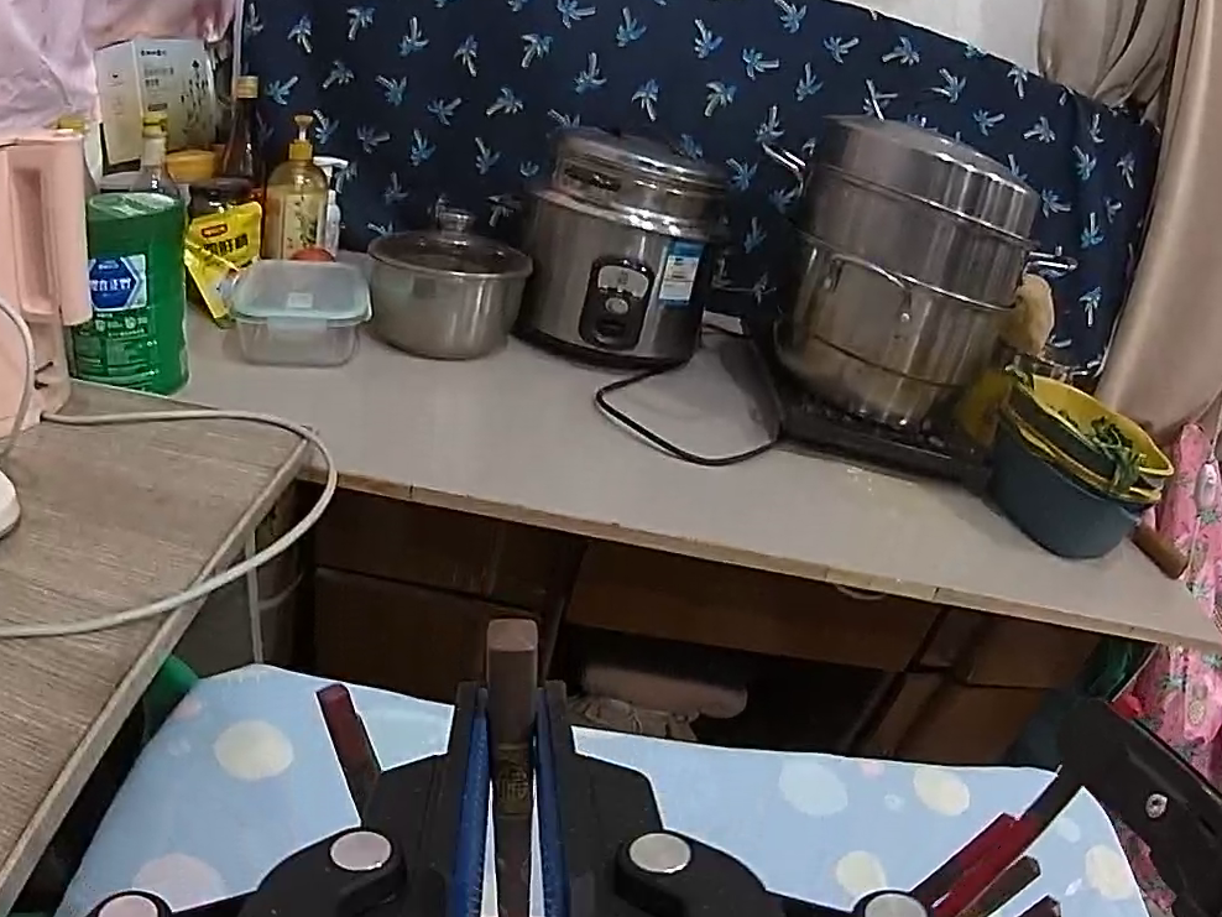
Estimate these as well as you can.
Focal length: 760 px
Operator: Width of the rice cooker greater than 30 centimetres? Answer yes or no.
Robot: no
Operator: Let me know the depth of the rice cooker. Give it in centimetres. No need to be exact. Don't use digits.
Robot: seventy-nine centimetres
